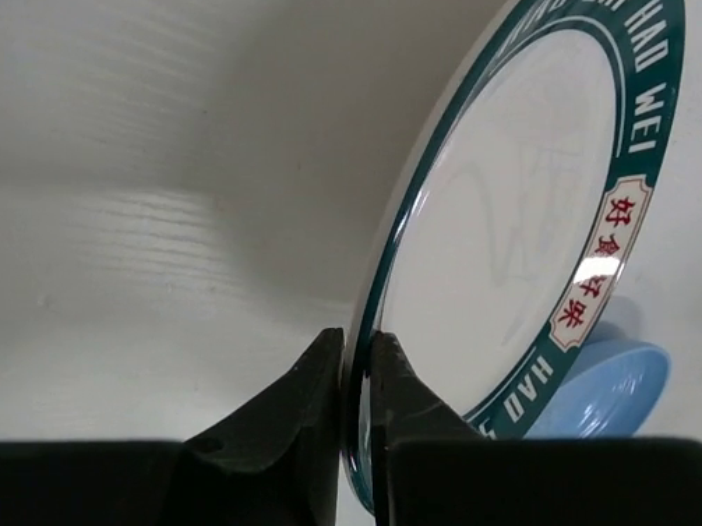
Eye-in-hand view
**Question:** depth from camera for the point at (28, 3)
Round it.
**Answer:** 11 cm

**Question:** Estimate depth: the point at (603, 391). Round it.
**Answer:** 37 cm

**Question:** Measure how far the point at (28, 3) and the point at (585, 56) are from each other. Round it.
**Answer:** 16 cm

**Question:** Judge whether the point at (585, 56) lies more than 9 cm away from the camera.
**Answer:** Yes

